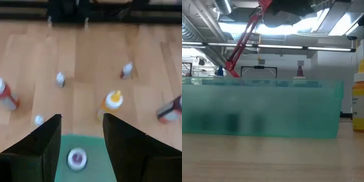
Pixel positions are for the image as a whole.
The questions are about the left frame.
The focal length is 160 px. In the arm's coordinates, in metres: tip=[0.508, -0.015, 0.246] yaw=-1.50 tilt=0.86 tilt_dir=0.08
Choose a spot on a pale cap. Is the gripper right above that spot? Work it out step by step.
Pale cap: at (77, 159)
Spot straight below the gripper: (75, 161)
Gap right in the picture ≈ 0.002 m
Gap up in the picture ≈ 0.005 m
Picture right, in the arm's axes = (cos(yaw), sin(yaw)) = (cos(-1.50), sin(-1.50)) = (0.071, -0.997)
Picture up, in the arm's axes = (-sin(yaw), cos(yaw)) = (0.997, 0.071)
Move = gap right * picture right + gap up * picture up = 0.002 * (0.071, -0.997) + 0.005 * (0.997, 0.071) = (0.005, -0.002) m
Goal = tip + move = (0.508, -0.015) + (0.005, -0.002) = (0.513, -0.017) m
Length of the move = sqrt(0.005^2 + (-0.002)^2) = 0.005 m
Lined up (within 0.02 m)? 0.005 < 0.02, so yes
